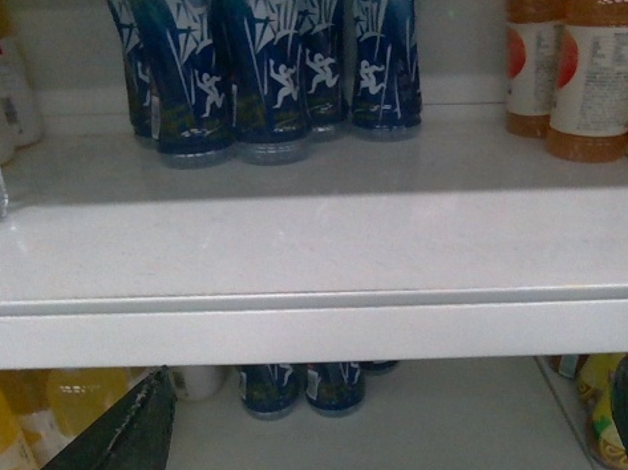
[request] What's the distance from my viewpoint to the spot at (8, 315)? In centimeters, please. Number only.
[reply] 28.8
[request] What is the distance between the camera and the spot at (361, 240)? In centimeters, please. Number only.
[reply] 33.2
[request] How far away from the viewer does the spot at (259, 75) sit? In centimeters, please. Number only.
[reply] 43.4
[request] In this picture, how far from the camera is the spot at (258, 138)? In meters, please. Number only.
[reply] 0.458
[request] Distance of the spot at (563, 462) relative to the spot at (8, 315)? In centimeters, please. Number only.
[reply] 51.2
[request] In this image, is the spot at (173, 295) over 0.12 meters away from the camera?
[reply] Yes.
